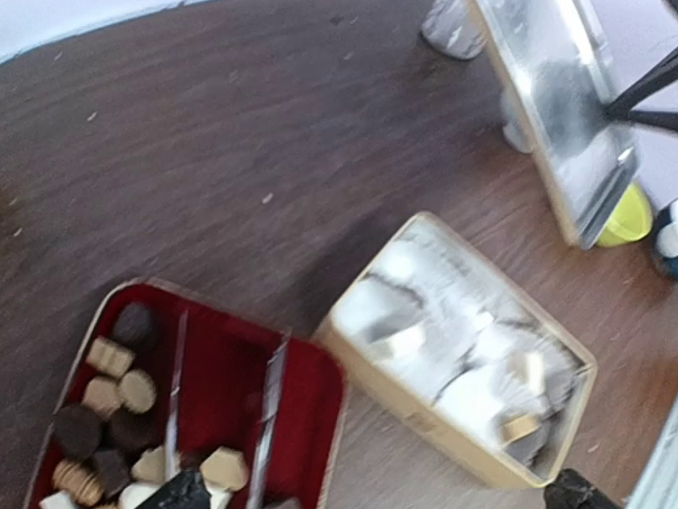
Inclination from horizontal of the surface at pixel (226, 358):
1 deg
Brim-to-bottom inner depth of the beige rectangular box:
3.7 centimeters
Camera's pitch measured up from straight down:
33 deg
